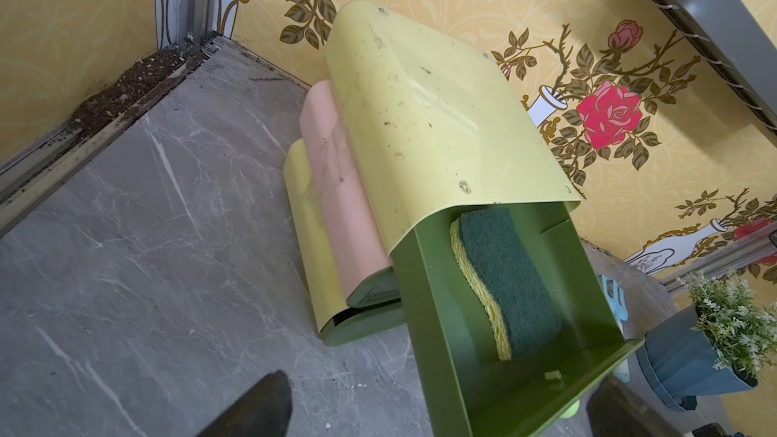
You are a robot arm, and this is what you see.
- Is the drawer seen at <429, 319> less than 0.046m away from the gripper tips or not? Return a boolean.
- false
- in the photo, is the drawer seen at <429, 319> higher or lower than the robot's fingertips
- higher
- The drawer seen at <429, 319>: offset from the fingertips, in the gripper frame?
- left: 0.003m; down: 0.048m; forward: 0.076m
